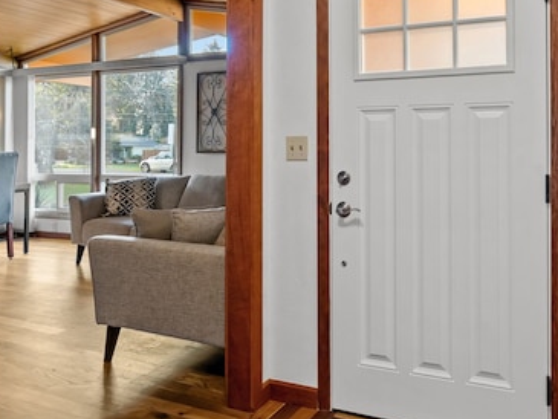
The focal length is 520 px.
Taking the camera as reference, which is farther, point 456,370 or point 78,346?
point 78,346

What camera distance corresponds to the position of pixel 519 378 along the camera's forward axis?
1982mm

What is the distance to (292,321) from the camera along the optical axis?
2.48 meters

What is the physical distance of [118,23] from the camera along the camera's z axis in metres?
6.66

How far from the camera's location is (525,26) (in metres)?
1.84

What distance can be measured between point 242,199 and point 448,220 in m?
0.92

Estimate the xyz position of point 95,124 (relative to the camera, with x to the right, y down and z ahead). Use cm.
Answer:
(-226, -109, 684)

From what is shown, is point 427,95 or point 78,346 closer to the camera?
point 427,95

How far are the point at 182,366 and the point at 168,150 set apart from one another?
381 centimetres

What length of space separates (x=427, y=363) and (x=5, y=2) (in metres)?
5.66

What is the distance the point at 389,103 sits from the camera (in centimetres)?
214

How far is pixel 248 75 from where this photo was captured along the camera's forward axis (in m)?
2.33

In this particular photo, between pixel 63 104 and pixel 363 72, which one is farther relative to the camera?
pixel 63 104

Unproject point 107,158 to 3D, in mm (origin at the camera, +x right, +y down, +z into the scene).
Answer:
(-2098, -671, 6844)

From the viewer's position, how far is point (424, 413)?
2189 millimetres

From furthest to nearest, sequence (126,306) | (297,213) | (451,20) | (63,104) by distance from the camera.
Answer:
(63,104) > (126,306) > (297,213) > (451,20)

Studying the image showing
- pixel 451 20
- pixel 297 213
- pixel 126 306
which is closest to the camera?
pixel 451 20

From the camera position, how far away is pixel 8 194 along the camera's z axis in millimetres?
5804

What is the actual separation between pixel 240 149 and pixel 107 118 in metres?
4.90

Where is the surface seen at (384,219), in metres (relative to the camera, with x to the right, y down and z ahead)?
(0.46, 0.04, 2.21)

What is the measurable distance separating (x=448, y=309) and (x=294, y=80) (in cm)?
122

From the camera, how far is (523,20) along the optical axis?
6.03 ft

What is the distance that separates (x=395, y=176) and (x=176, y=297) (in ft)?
4.11
